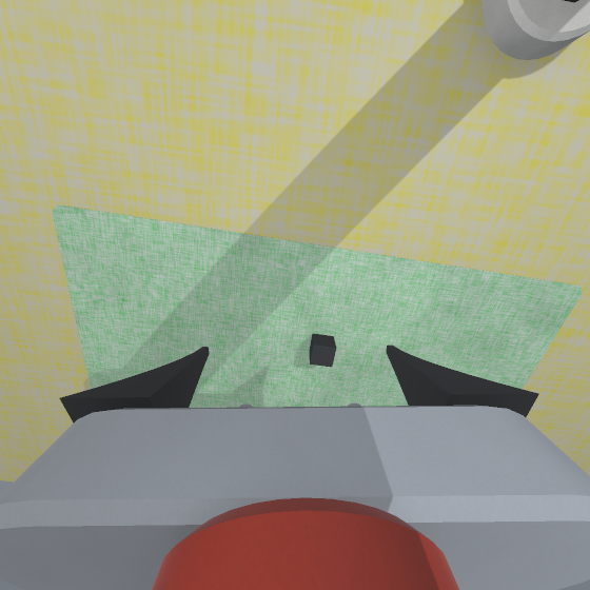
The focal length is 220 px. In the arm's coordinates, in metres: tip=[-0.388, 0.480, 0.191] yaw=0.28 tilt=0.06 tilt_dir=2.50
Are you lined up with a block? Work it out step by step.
Block: at (322, 350)
Where the gripper would land: (299, 288)
Offset right in the image ≈ 0.023 m
Offset up in the image ≈ -0.060 m
Image right, in the arm's axes = (cos(yaw), sin(yaw)) = (cos(0.28), sin(0.28)) = (0.961, 0.276)
Image up, in the arm's axes = (-sin(yaw), cos(yaw)) = (-0.276, 0.961)
Move = offset right × image right + offset up × image up = 0.023 × (0.961, 0.276) + (-0.060) × (-0.276, 0.961) = (0.039, -0.051) m
Goal = tip + move = (-0.388, 0.480) + (0.039, -0.051) = (-0.349, 0.429) m
Distance to move = √(0.039² + (-0.051)²) = 0.064 m
Lined up (within 0.02 m)? 0.064 ≥ 0.02, so no
